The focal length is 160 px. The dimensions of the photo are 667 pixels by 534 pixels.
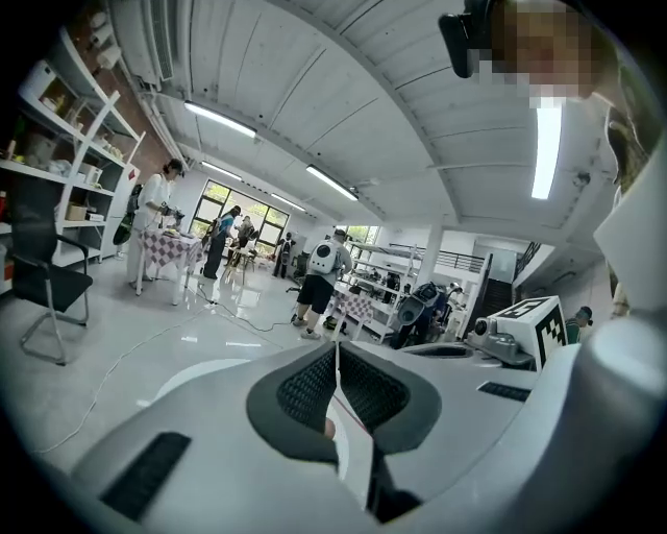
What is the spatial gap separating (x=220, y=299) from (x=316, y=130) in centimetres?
297.0

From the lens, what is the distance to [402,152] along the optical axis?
6.048 feet

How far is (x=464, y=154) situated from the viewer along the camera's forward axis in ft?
4.46

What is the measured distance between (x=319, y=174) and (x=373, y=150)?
981 millimetres

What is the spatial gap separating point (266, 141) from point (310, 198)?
2449 millimetres

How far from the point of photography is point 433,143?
4.745 ft

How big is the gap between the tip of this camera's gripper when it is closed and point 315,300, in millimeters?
2100

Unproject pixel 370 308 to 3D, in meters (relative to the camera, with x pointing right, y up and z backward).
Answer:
(0.577, -0.685, -2.479)

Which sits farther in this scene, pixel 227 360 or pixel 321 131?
pixel 321 131

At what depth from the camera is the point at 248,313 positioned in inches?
83.25

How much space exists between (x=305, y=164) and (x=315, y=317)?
2639mm

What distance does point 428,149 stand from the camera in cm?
144.6

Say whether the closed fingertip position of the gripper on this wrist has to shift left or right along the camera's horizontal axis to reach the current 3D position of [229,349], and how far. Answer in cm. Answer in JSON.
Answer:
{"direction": "left", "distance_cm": 102.2}

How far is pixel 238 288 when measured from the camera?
288.5cm

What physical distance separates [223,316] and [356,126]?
3.02 metres

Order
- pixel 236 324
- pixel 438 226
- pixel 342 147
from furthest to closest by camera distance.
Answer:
pixel 438 226 > pixel 342 147 > pixel 236 324

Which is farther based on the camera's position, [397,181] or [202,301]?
[397,181]

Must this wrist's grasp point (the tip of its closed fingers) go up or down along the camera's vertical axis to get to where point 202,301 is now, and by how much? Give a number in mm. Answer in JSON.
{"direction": "down", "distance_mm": 448}

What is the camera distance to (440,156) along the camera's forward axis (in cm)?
159.1

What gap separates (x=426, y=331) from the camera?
2.24m

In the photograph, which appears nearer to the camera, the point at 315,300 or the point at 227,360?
the point at 227,360

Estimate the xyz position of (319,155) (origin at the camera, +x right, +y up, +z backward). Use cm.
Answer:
(-28.2, 201.0, -252.9)

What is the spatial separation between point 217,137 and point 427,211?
16.055 feet

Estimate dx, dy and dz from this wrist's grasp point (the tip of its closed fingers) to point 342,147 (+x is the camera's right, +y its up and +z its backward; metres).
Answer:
(0.110, 1.935, -2.047)

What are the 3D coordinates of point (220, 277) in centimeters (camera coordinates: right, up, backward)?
(-247.6, -25.8, -297.5)

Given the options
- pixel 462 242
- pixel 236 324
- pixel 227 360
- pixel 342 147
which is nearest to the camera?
pixel 227 360

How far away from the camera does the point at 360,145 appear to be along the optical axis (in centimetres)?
199.2
